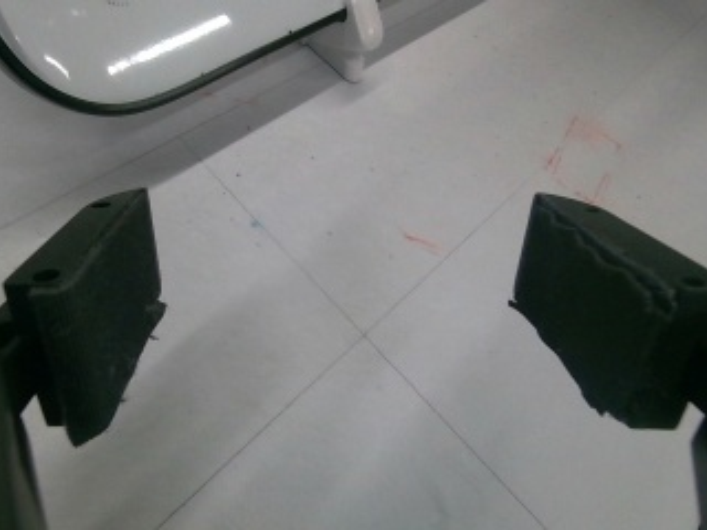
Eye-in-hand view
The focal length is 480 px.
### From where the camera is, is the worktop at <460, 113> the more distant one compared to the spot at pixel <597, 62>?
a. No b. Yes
a

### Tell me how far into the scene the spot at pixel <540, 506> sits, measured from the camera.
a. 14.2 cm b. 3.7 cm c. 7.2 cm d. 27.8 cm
a

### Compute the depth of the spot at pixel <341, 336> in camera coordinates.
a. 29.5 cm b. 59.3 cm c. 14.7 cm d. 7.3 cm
c

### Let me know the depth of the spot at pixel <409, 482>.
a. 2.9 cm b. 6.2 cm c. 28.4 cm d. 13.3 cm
d

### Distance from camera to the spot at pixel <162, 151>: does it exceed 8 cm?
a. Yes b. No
a

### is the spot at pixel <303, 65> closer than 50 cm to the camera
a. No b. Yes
b

